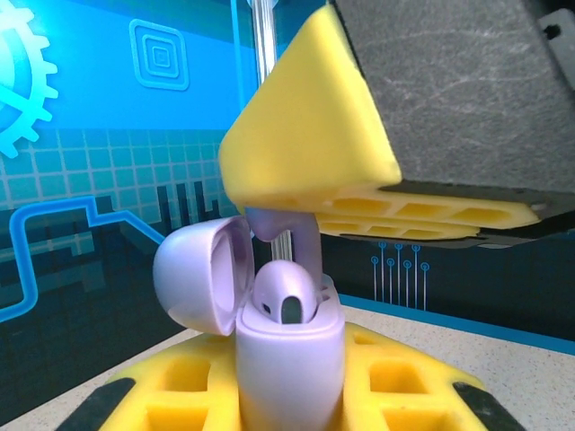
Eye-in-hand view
so where's the lid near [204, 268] relative to the camera? x, y, z please, in cm, axes x forward, y right, z down.
(6.2, -1.5, 1.0)

camera frame is x forward, y right, z down. where is the earbud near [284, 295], in cm?
(5.9, -0.1, 1.4)

